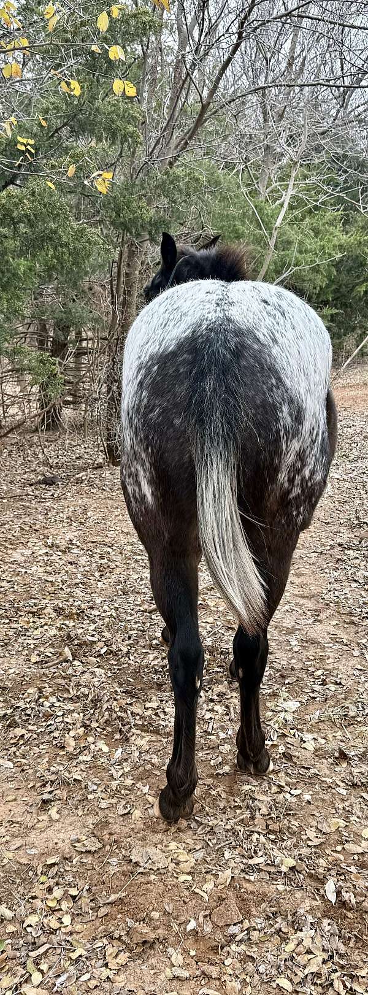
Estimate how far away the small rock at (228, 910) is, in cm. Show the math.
Opposite edges: (211, 920), (238, 908)
Real size ≈ 9.4 cm
Size in pixels = sqrt((238 - 211)^2 + (920 - 908)^2) = 30 px
Focal length ≈ 570 px
Depth = focal length * real size / size in pixels = 570 * 9.4 / 30 = 178.6 cm
